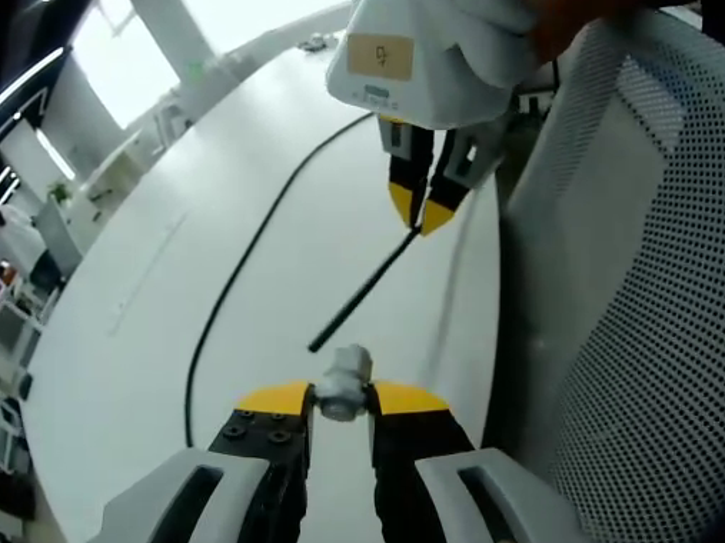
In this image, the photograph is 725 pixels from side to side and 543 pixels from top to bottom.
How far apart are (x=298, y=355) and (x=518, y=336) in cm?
19.5

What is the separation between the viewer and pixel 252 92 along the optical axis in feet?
3.504

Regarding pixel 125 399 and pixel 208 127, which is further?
pixel 208 127

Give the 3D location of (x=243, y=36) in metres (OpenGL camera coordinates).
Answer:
(-0.979, 1.978, -1.839)

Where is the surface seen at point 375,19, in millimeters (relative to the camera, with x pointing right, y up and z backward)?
(5, 68, -61)

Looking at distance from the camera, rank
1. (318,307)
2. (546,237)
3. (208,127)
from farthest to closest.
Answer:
(208,127) → (318,307) → (546,237)

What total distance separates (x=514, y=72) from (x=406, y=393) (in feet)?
0.349

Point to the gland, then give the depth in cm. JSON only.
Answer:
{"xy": [343, 373], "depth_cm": 11.7}

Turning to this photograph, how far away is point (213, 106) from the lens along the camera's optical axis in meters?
1.221

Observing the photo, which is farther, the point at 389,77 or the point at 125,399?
the point at 125,399

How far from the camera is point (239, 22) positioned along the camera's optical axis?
1725 millimetres

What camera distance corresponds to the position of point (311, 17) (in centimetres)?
166.6

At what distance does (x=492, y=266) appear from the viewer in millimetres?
258

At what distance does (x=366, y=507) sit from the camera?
0.172m

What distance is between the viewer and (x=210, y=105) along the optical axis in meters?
1.209

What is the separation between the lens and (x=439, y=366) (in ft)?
0.736

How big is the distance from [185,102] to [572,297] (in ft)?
5.329

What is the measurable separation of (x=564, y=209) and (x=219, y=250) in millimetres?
433
